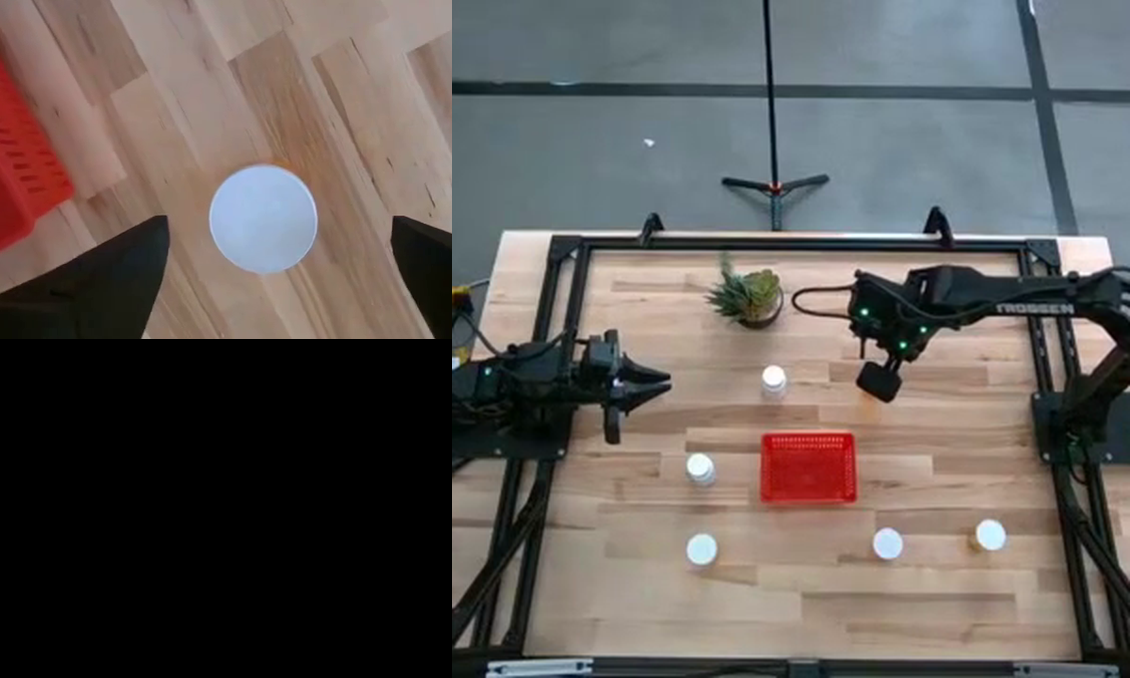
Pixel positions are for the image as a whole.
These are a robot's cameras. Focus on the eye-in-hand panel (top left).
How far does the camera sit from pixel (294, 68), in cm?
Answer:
Approx. 18.4 cm
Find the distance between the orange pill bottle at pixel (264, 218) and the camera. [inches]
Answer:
Approx. 5.2 in
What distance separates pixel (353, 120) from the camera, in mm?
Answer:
Approx. 181 mm
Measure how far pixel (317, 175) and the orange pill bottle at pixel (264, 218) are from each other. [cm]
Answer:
Approx. 7.2 cm
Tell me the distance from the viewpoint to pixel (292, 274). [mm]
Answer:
Approx. 201 mm
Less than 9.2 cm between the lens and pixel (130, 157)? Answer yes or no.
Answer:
No
